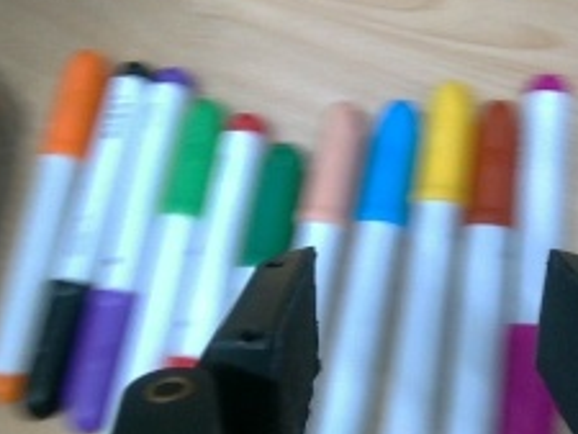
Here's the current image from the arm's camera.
If this photo were turned upside down, which would then appear higher in it: the blue-capped marker at [345, 396] or the blue cap at [391, 157]?
=> the blue-capped marker
Turn the image a quarter turn anticlockwise: which of the blue-capped marker at [345, 396] or the blue cap at [391, 157] is then nearer the right-hand edge?
=> the blue-capped marker
